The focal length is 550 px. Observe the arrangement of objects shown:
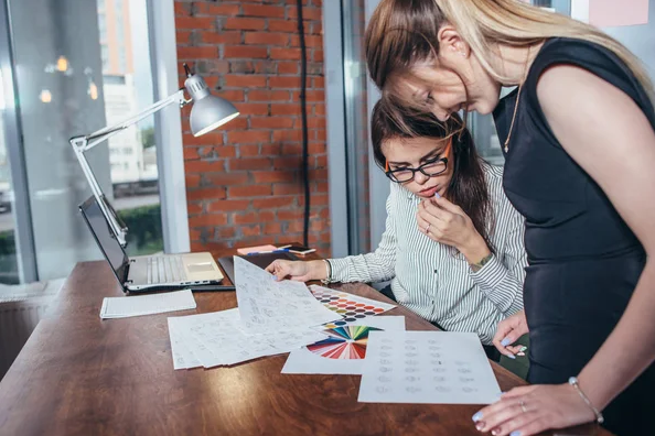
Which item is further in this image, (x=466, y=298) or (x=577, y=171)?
(x=466, y=298)

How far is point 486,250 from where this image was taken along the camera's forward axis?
1.16m

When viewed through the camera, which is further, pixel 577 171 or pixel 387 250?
pixel 387 250

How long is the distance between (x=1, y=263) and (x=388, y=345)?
2233 millimetres

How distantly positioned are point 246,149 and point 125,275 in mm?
1257

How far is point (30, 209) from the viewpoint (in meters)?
2.52

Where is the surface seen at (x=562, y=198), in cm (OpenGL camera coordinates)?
(30, 2, -71)

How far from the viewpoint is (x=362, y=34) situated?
259 cm

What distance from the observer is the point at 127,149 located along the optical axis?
8.77ft

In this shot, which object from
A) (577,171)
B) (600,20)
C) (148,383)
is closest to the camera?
(577,171)

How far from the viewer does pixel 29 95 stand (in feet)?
8.12

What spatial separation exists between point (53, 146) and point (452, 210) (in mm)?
2055

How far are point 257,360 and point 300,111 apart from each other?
6.61 ft

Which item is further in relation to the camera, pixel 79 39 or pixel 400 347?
pixel 79 39

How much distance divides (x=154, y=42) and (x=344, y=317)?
204 cm

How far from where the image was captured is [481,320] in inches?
51.5

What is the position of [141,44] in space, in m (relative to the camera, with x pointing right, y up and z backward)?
(-0.89, 0.83, -2.64)

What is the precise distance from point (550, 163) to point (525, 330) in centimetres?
39

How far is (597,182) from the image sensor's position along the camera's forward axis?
623 millimetres

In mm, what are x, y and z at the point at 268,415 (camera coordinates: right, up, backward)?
(-77, -257, -716)

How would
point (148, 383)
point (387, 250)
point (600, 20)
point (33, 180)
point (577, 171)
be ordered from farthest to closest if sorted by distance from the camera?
1. point (33, 180)
2. point (387, 250)
3. point (600, 20)
4. point (148, 383)
5. point (577, 171)

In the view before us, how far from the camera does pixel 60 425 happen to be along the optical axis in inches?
28.2

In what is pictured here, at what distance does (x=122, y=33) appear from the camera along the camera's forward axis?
261 centimetres
